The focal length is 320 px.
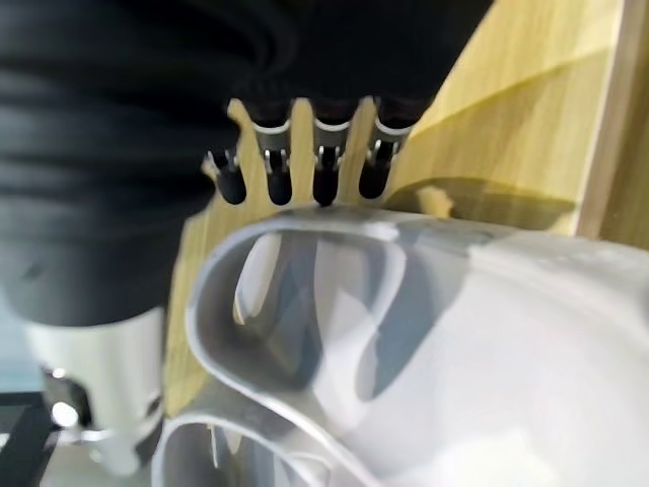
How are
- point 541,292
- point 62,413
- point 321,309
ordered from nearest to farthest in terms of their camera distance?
1. point 62,413
2. point 541,292
3. point 321,309

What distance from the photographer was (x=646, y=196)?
144 mm

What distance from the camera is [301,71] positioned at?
0.204 feet

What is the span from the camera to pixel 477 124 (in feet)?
0.599

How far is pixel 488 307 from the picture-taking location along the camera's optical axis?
5.14 inches

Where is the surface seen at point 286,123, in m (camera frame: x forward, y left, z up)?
(0.114, 0.008, 0.048)

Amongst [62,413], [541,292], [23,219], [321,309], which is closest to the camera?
[23,219]

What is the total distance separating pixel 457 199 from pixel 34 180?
192 mm

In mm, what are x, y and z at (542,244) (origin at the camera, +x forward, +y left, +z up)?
(107, -78, 5)

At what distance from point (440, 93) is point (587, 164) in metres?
0.087

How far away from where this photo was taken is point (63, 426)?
0.251 feet

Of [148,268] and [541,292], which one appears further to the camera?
[541,292]

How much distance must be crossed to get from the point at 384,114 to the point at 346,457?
0.125 m

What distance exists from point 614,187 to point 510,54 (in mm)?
87

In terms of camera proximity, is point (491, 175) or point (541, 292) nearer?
point (541, 292)

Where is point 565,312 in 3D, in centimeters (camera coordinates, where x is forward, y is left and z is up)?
(11.4, -9.1, -1.9)

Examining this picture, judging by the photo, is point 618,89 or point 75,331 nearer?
point 75,331

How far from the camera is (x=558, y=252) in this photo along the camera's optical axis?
0.105 m

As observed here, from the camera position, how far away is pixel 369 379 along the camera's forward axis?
0.153 meters

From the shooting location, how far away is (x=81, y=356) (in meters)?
0.067

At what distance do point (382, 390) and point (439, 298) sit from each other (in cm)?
5.1

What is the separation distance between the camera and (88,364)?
0.224 ft

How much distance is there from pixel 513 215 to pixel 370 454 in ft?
0.465
